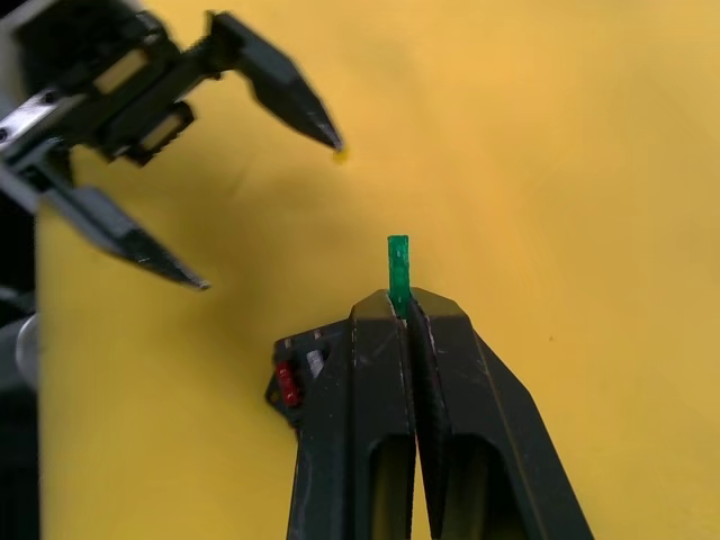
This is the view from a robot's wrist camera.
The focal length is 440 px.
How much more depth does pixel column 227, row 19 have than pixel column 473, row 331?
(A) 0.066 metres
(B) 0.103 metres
B

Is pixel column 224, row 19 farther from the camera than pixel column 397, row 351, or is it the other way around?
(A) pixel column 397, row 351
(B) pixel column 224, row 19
B

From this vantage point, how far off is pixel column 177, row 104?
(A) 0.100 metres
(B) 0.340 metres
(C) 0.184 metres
C

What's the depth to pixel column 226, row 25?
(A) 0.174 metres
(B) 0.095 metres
A

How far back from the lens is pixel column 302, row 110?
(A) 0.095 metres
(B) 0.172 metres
B

